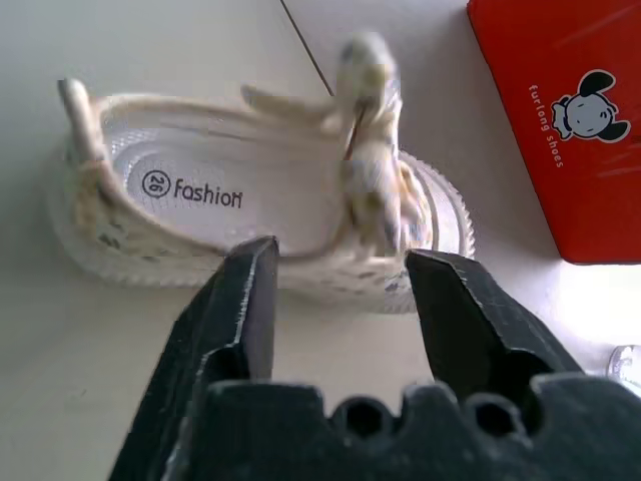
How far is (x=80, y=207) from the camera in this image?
4.90 inches

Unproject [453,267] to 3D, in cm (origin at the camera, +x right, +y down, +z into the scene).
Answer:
(2.8, 0.5, 8.0)

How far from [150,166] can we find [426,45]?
8.48 inches

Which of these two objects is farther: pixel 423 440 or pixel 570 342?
pixel 570 342

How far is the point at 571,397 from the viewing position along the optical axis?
56 mm

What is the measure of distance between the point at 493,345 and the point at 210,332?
4.6 cm

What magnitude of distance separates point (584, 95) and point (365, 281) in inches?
7.97

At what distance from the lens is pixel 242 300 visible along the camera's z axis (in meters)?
0.07

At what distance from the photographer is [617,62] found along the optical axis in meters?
0.22

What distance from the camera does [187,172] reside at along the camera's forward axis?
0.508ft

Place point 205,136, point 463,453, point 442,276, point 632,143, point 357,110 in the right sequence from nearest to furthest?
point 463,453 → point 442,276 → point 357,110 → point 205,136 → point 632,143

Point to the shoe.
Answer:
[249, 215]

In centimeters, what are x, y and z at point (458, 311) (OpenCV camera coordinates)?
(2.7, 1.3, 7.5)

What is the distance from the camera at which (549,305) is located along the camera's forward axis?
26.1 cm

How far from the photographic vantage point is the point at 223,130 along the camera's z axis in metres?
0.17

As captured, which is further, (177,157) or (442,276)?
(177,157)

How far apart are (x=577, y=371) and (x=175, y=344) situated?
0.07 meters

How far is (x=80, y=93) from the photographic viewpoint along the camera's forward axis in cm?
12.0
